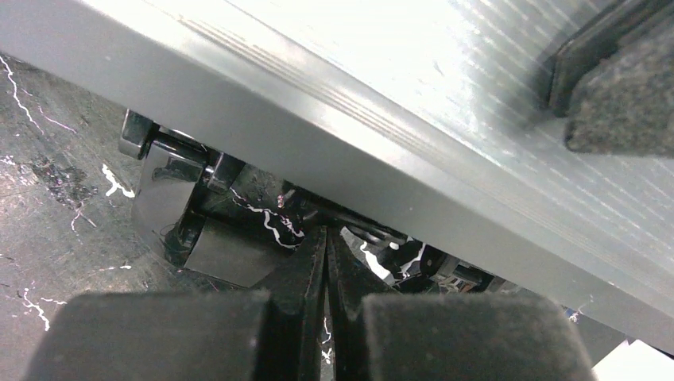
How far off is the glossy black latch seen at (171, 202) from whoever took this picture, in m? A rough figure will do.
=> 0.12 metres
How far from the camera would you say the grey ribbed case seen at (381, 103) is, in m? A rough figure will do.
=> 0.06 metres
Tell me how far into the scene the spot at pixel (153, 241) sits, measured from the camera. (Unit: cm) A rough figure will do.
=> 13 centimetres
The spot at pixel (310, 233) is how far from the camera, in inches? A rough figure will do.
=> 5 inches
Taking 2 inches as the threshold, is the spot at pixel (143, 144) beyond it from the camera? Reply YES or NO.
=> YES
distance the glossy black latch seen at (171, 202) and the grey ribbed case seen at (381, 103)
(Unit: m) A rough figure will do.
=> 0.09 metres
